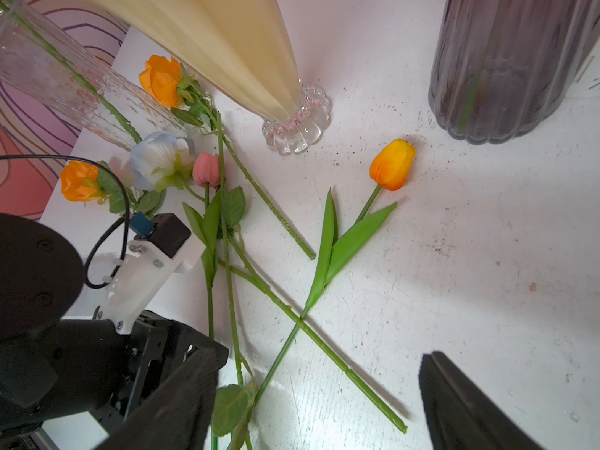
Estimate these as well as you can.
In the wrist image, what vertical offset does the white-blue bloom have from the end effector's pointing axis? up by 6mm
Along the direction of approach, how far does the white-blue bloom lie ahead of the tips? 264mm
After going 500mm forward, am I still short of the pink tulip bud? (yes/no) no
Give me the side offset to the pink tulip bud, measured from the fingertips. left by 151mm
